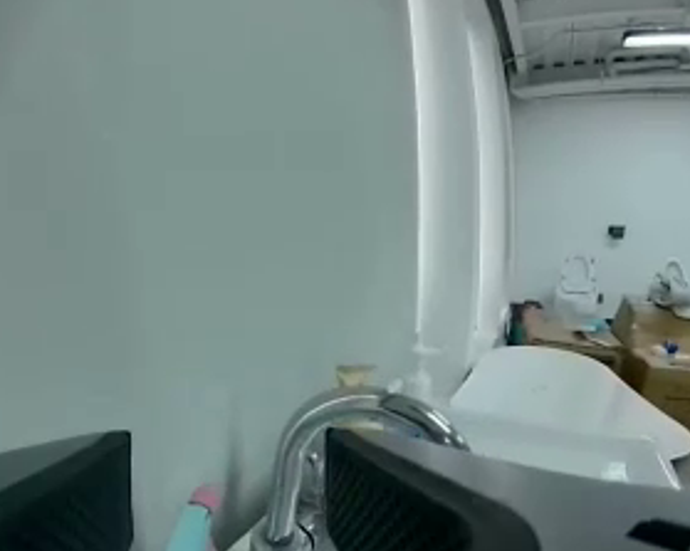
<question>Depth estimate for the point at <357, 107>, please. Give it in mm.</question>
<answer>~862 millimetres</answer>
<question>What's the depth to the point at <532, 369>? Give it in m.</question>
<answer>~1.483 metres</answer>
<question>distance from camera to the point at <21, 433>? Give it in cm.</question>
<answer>~26.0 centimetres</answer>
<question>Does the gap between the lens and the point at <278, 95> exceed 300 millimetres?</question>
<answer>yes</answer>
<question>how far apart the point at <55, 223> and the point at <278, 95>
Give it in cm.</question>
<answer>~43.2 centimetres</answer>
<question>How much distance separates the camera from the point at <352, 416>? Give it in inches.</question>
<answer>~9.4 inches</answer>
